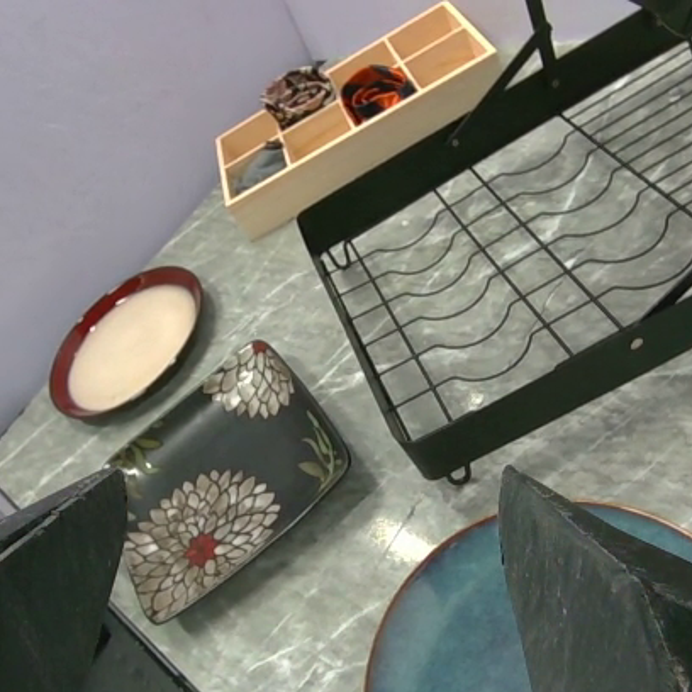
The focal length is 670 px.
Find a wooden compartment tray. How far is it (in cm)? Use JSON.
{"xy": [441, 51], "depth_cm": 70.2}
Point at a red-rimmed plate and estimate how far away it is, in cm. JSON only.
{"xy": [170, 275], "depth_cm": 74.7}
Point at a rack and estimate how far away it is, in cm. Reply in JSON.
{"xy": [509, 275], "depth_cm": 53.3}
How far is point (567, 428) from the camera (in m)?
0.443
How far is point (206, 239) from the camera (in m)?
0.791
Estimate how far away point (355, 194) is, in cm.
58.8
